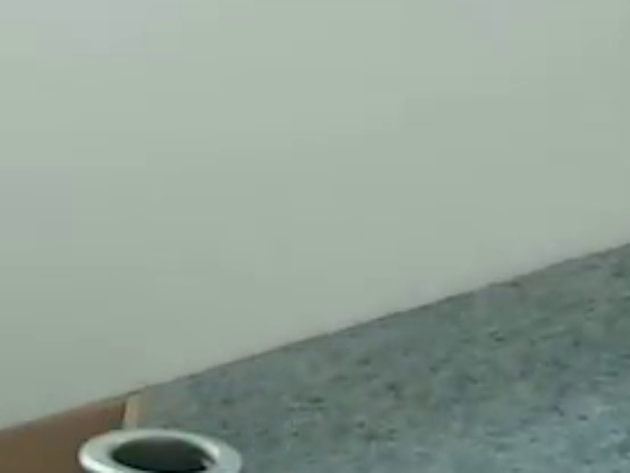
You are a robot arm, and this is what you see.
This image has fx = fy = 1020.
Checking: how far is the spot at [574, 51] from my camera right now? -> ~44.2 centimetres.
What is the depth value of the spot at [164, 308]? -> ~46.6 centimetres.
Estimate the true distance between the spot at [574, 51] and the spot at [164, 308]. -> ~20.4 centimetres.
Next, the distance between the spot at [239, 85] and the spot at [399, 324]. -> ~12.8 centimetres.
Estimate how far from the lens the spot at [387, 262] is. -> ~46.7 centimetres.
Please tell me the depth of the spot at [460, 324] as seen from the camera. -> ~45.2 centimetres.
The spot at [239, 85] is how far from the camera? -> ~43.3 centimetres.
